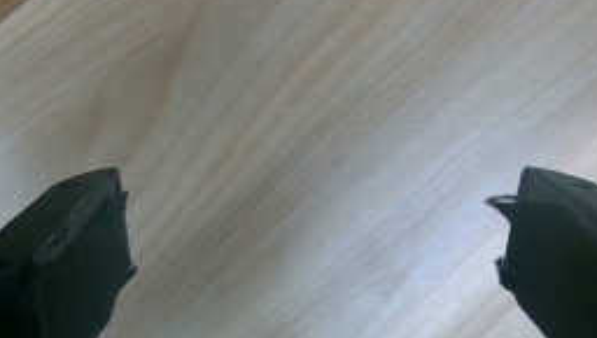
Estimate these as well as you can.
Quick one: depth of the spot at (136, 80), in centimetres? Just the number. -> 20.0
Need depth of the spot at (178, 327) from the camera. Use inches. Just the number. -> 7.5
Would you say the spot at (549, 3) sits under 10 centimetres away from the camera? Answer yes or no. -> no
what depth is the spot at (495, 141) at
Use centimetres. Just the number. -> 21.5
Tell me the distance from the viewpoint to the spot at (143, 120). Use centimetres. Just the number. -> 19.8
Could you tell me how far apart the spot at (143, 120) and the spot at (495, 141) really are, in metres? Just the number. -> 0.144
